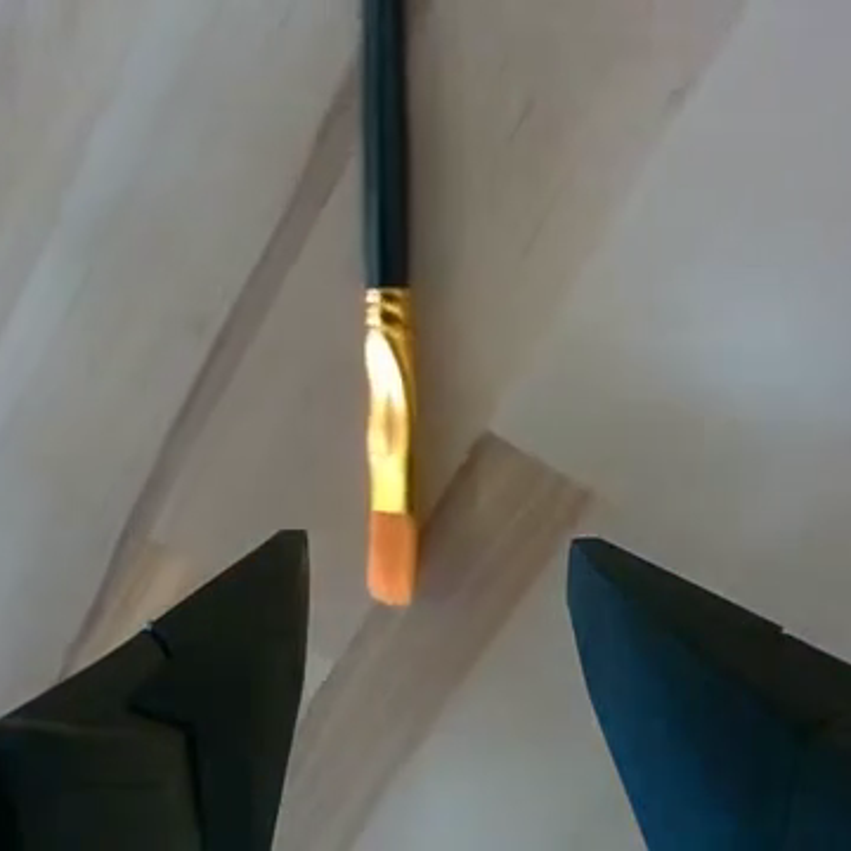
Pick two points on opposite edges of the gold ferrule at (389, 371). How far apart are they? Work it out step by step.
Actual size: about 3.8 cm
Opposite edges: (387, 289), (393, 511)
Apparent size = sqrt((393 - 387)^2 + (511 - 289)^2) = 222 px
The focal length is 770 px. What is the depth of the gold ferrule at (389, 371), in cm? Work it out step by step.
Distance from the camera = focal length * actual size / apparent size = 770 * 3.8 / 222 = 13.2 cm
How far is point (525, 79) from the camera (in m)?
0.124
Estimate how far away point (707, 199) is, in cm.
12.2
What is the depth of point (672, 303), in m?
0.125
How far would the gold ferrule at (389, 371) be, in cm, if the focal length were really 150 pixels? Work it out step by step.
Distance from the camera = focal length * actual size / apparent size = 150 * 3.8 / 222 = 2.6 cm
